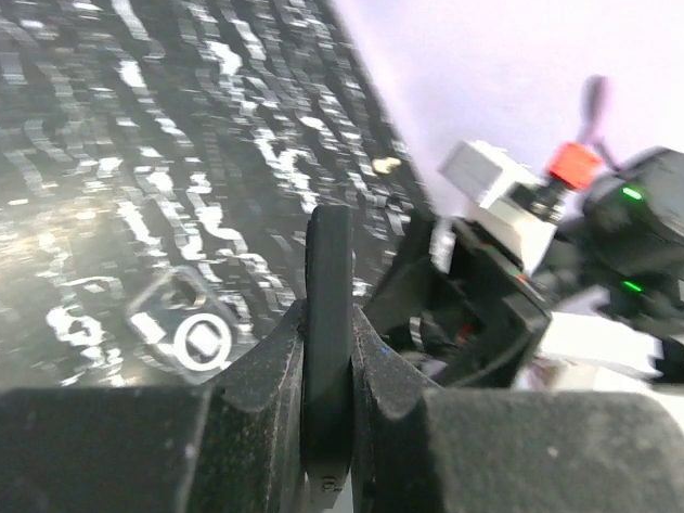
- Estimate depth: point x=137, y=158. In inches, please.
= 16.0
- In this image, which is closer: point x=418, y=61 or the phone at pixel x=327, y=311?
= phone at pixel x=327, y=311
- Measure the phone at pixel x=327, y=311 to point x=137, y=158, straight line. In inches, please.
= 14.8
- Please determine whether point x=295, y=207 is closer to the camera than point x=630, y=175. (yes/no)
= No.
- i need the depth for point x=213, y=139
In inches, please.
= 18.5
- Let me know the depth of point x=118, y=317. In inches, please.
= 14.6
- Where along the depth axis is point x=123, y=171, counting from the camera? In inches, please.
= 15.6
